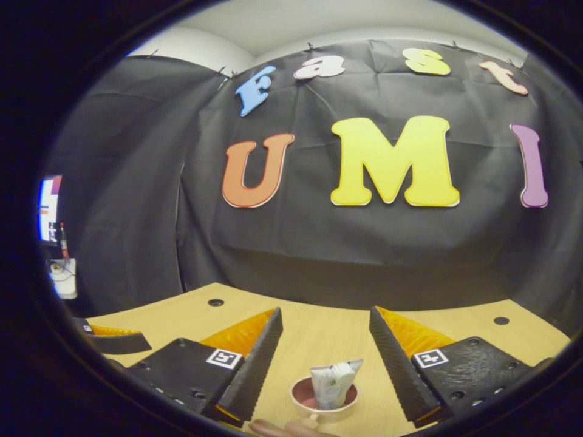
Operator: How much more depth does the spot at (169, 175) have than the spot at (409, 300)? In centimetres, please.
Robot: 39.1
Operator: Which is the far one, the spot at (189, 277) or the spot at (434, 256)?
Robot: spot at (189, 277)
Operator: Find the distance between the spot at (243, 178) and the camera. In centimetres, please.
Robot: 75.6
